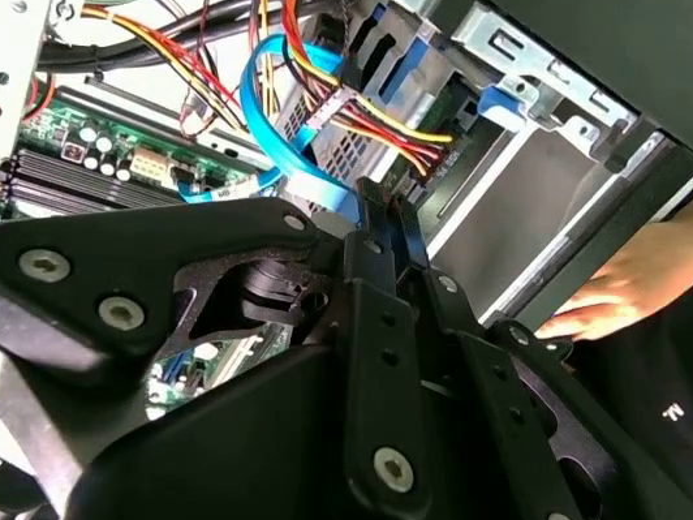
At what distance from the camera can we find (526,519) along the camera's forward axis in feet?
0.221

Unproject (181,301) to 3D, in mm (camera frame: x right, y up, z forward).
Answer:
(-30, -8, 93)

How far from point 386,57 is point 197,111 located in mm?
124

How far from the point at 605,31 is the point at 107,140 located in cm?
25.4

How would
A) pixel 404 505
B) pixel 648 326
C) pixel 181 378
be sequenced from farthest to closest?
pixel 648 326
pixel 181 378
pixel 404 505

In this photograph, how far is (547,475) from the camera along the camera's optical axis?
77 millimetres

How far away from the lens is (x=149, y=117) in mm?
302

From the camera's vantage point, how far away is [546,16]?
0.480 ft

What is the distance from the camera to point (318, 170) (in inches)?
6.17

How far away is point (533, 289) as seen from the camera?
0.741 feet

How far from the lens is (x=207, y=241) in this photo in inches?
3.64

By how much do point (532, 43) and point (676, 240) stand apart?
0.395 metres

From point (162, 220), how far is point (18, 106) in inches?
3.22

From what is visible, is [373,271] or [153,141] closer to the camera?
[373,271]

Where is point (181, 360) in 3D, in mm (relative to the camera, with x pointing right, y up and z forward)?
(-135, -82, 421)

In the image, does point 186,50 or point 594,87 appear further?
point 186,50

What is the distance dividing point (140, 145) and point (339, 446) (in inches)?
11.07

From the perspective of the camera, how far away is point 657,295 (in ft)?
1.487

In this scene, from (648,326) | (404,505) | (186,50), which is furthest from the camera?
(648,326)

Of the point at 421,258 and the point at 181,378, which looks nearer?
the point at 421,258

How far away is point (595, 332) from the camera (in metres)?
0.471

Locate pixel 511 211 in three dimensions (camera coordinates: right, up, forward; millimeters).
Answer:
(86, 25, 269)

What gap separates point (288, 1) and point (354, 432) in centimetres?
14.2
